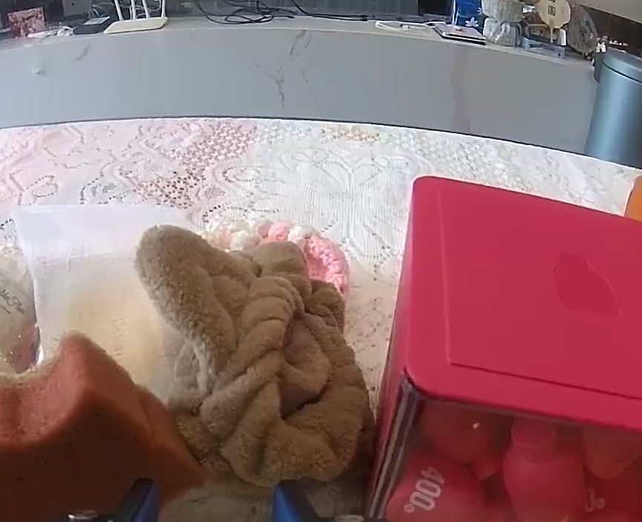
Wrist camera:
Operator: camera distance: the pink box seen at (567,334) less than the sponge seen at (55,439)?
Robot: no
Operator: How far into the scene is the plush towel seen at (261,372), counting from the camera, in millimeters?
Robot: 169 millimeters
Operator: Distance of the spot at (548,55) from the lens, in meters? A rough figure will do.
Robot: 1.63 meters
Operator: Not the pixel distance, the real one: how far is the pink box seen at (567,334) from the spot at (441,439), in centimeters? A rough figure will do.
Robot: 5 centimeters
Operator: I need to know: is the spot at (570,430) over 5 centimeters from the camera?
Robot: yes
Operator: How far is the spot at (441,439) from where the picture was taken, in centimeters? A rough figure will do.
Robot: 15 centimeters
